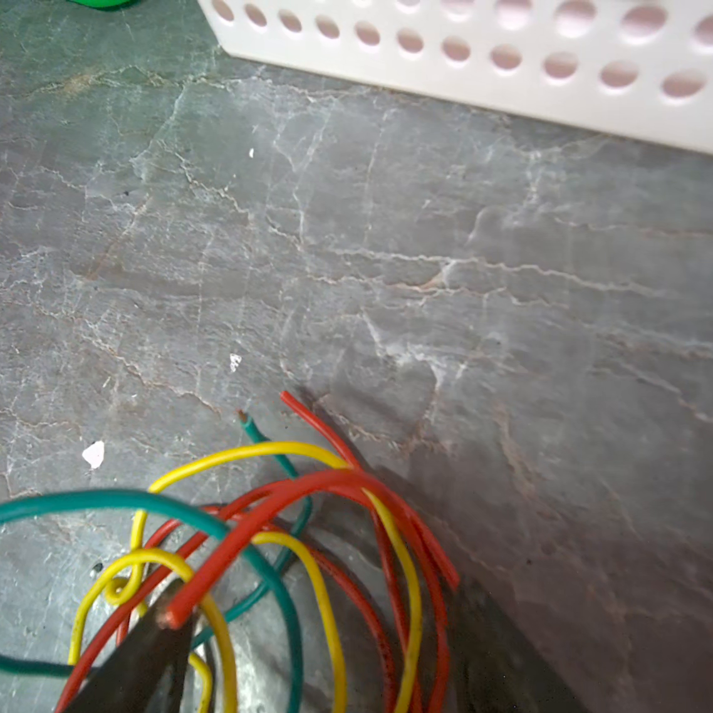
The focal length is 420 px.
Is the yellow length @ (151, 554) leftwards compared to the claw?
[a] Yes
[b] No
[a]
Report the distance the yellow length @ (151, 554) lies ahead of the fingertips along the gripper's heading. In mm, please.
15 millimeters
